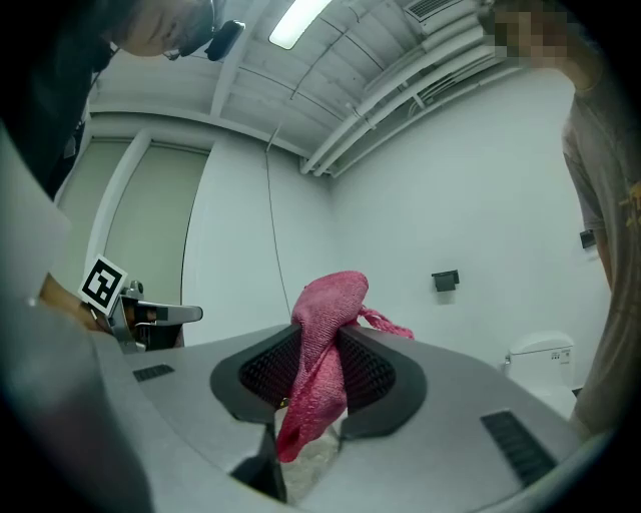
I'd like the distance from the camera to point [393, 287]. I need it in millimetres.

1249 mm

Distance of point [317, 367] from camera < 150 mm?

yep

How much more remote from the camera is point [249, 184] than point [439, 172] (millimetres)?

380 mm

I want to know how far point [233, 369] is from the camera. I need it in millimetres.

48 mm

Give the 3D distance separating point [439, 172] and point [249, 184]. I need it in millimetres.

1686 mm

